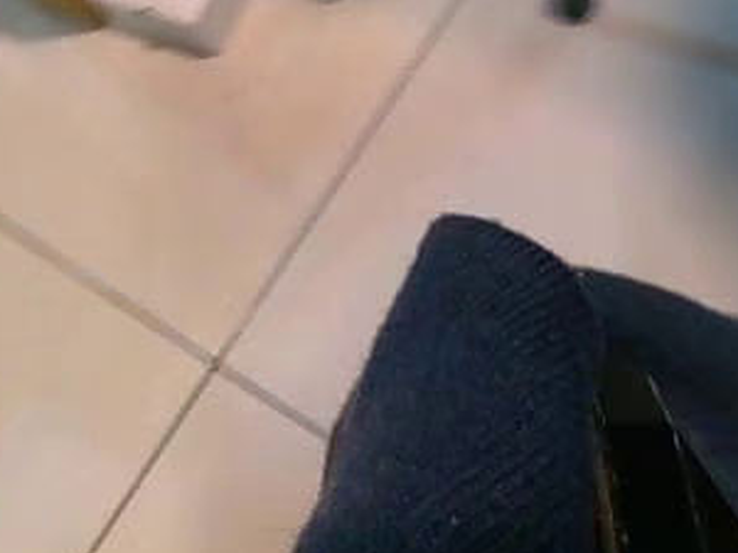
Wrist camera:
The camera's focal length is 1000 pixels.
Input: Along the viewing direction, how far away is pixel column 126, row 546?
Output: ~82.5 cm.
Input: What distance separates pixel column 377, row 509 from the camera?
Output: ~7.4 cm.
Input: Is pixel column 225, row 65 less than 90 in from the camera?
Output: Yes.
